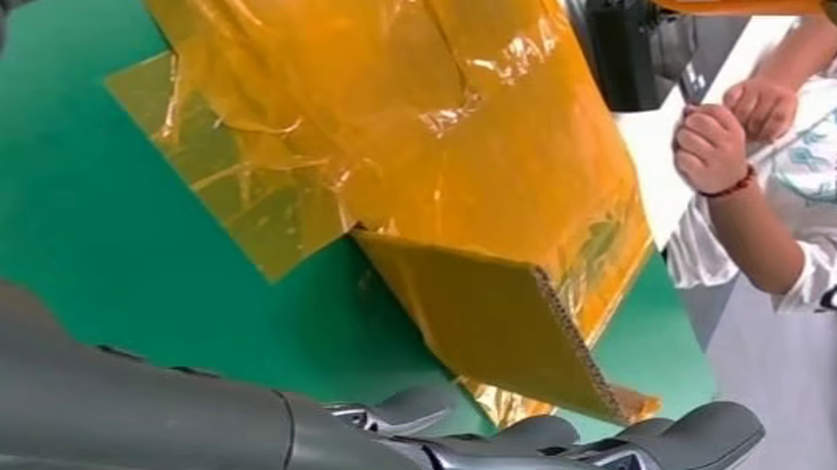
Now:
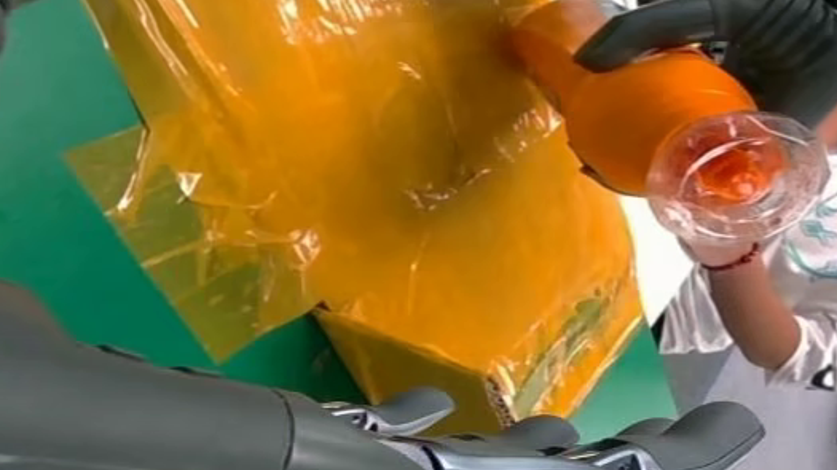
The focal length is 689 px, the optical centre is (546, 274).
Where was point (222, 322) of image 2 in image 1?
[270, 244]
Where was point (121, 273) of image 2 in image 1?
[172, 194]
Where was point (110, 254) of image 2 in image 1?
[159, 176]
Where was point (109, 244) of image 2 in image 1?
[158, 169]
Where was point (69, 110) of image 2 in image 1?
[103, 36]
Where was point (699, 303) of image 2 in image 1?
[699, 237]
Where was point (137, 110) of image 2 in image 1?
[164, 36]
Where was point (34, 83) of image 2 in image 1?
[67, 10]
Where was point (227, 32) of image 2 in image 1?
out of view
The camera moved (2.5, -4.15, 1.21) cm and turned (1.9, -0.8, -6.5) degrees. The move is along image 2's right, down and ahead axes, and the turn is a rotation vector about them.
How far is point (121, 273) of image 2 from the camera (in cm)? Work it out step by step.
Same point in image 1: (172, 194)
Lens distortion: small
With the camera's turn undone = (172, 194) rotated by (-1.9, 0.8, 6.5) degrees = (196, 177)
Parallax in y = 177 - 273 = -96 px
Pixels from centre = 177 - 274 = -97 px
Depth = (focal length × move down - pixels from centre × move ahead) / parallax = (689 × (-4.15) - (-97) × 1.21) / (-96) = (-2859.35 - (-117.37)) / (-96) = -2741.98 / (-96) = 28.6 cm
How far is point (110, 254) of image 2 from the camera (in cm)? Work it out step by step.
Same point in image 1: (159, 176)
Lens distortion: small
With the camera's turn undone = (159, 176) rotated by (-1.9, 0.8, 6.5) degrees = (186, 158)
Parallax in y = 158 - 254 = -96 px
Pixels from centre = 158 - 274 = -116 px
Depth = (focal length × move down - pixels from centre × move ahead) / parallax = (689 × (-4.15) - (-116) × 1.21) / (-96) = (-2859.35 - (-140.36)) / (-96) = -2718.99 / (-96) = 28.3 cm
